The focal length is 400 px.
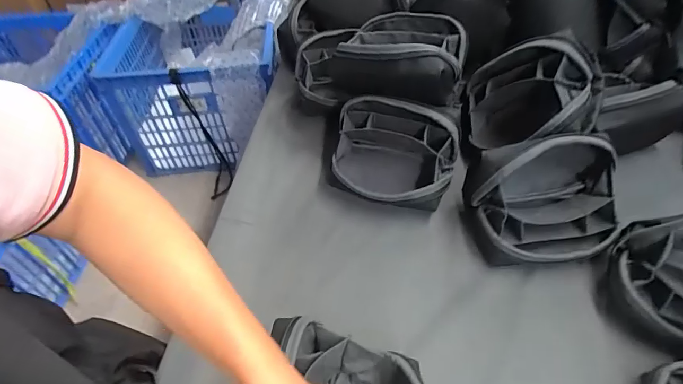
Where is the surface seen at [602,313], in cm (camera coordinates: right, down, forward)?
(29.3, 13.6, 44.8)

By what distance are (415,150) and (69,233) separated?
0.43 m

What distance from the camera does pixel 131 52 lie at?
220.9 cm

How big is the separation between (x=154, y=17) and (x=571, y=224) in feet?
8.06

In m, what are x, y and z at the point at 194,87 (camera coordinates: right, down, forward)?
(-0.625, -0.447, 1.697)

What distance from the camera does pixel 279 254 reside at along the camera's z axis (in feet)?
1.69

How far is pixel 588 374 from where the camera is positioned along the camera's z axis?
42.4cm

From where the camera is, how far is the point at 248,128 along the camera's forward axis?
1777 millimetres

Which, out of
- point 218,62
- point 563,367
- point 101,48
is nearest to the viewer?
point 563,367

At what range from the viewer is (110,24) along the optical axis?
6.703ft

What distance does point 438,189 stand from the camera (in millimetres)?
518

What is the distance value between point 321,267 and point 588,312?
31.0 cm

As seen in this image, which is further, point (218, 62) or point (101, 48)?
point (101, 48)

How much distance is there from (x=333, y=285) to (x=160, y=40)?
2486 mm

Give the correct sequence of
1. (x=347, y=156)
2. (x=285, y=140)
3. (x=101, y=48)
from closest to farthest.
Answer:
(x=347, y=156), (x=285, y=140), (x=101, y=48)

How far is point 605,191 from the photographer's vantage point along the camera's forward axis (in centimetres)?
47.6

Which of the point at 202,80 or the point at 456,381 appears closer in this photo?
the point at 456,381

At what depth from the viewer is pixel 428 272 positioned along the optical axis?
1.597 ft

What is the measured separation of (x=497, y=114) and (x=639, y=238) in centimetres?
28.3

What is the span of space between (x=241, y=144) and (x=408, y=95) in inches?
55.97

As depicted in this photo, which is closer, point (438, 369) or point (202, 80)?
point (438, 369)

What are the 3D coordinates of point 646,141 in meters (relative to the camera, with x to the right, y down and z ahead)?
(0.463, -0.077, 0.604)

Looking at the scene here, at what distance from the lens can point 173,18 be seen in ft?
7.65
